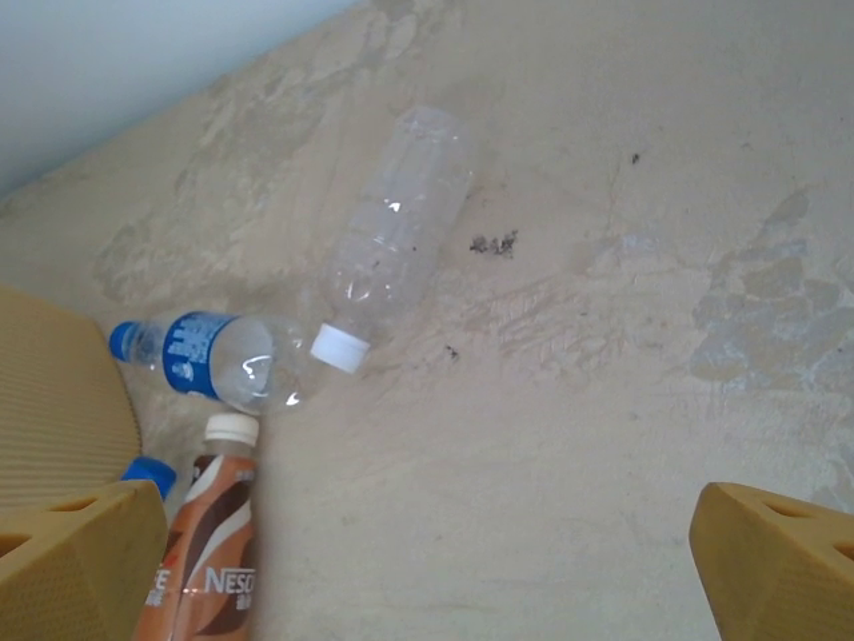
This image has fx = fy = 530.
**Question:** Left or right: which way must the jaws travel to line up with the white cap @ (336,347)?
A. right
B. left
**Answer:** B

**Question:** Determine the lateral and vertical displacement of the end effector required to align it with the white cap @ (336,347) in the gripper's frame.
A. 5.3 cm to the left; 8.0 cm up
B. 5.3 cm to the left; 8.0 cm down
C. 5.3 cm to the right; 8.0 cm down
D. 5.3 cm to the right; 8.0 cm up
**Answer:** B

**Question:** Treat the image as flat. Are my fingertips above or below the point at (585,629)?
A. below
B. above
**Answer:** B

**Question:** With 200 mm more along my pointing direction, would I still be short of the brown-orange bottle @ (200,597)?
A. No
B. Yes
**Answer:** A

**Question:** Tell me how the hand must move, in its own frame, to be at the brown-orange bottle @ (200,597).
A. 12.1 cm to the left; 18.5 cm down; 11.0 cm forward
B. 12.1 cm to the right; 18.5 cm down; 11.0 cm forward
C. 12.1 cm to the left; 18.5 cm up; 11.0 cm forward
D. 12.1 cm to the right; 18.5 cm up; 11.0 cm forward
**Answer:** A

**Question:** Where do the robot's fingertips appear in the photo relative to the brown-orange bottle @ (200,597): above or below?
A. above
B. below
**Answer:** A

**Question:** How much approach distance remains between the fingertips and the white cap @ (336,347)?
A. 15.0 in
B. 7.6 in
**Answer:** B

